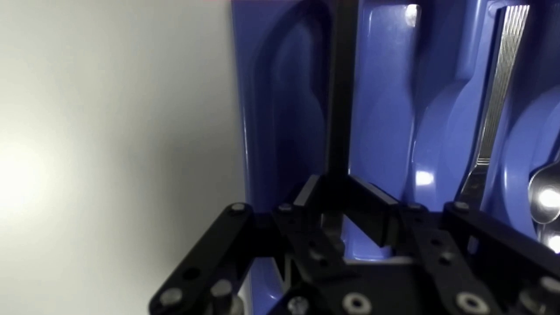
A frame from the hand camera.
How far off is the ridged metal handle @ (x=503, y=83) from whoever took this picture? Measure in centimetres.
Along the camera's viewing axis, the ridged metal handle @ (x=503, y=83) is 21.9 centimetres out.
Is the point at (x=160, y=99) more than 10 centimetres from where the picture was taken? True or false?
true
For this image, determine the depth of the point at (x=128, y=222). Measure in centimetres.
In this image, the depth of the point at (x=128, y=222) is roughly 29.8 centimetres.
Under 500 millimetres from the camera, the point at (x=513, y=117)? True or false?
true
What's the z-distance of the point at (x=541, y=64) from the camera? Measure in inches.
The depth of the point at (x=541, y=64) is 7.8 inches.
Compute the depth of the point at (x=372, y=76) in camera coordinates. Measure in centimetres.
From the lens, the point at (x=372, y=76) is about 22.8 centimetres away.
